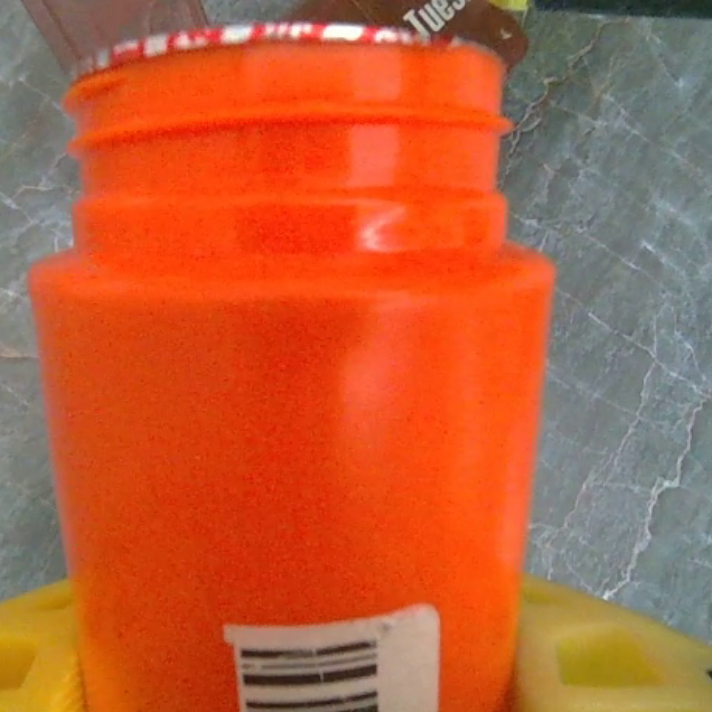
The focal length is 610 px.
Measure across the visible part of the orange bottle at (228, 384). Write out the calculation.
True span ~ 4.6 cm
Endpoints: (45, 384), (541, 384)
Span in pixels = 541 - 45 = 496 px
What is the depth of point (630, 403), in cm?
16.3
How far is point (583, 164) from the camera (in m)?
0.16
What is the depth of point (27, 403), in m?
0.13
